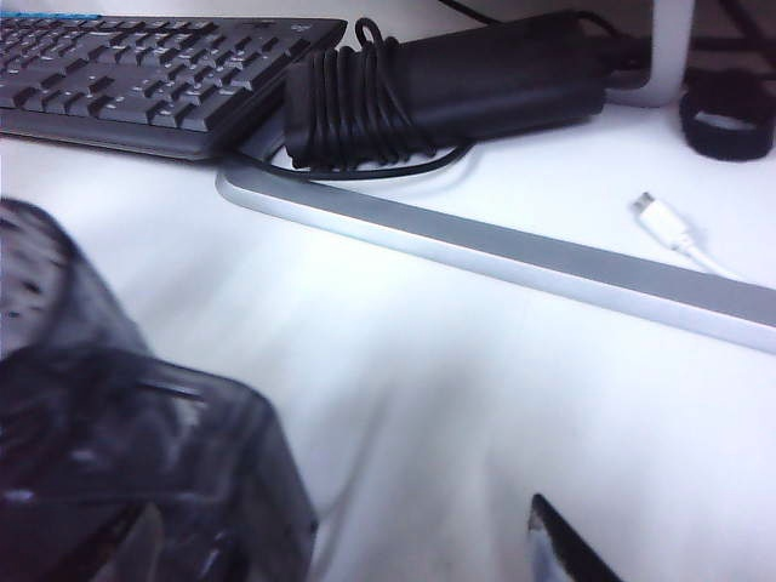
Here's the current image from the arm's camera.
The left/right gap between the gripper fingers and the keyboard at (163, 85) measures 12.2 centimetres to the left.
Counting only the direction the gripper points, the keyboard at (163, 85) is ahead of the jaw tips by 24.8 centimetres.
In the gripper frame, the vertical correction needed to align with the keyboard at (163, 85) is 1.9 centimetres up.
